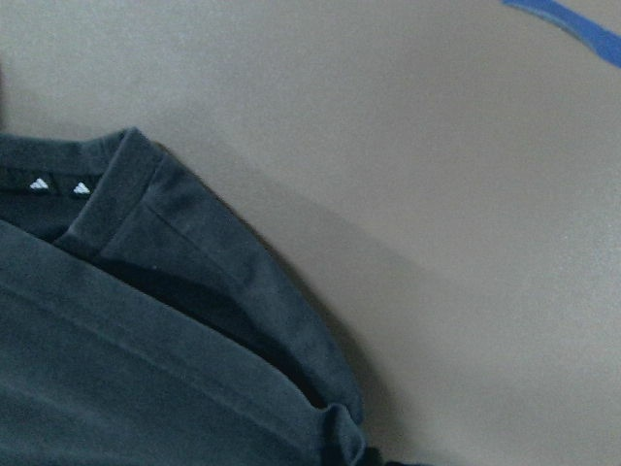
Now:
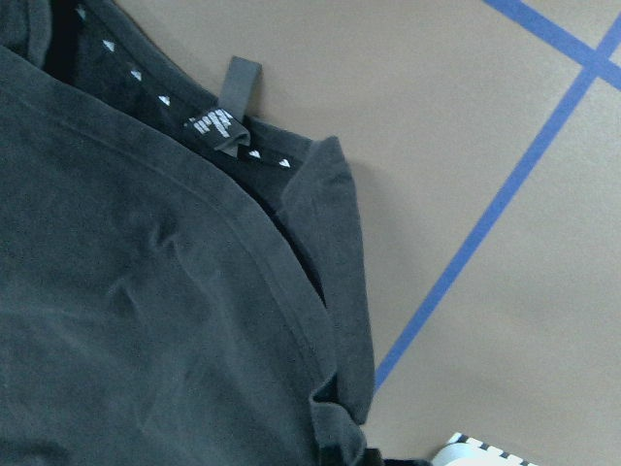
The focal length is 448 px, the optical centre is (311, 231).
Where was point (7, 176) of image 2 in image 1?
out of view
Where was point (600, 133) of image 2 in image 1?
out of view
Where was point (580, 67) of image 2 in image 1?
out of view
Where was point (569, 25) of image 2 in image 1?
out of view
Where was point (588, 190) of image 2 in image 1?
out of view
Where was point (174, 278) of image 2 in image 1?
out of view
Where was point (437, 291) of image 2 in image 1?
out of view
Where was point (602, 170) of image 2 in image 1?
out of view
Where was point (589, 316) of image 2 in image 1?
out of view
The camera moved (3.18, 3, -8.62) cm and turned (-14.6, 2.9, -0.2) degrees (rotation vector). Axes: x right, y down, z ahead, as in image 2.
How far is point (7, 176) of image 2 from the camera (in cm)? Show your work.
Match in image 1: out of view, so can't triangulate
Depth: about 26.3 cm
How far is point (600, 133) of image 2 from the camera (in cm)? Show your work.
Match in image 1: out of view, so can't triangulate
Depth: about 26.8 cm
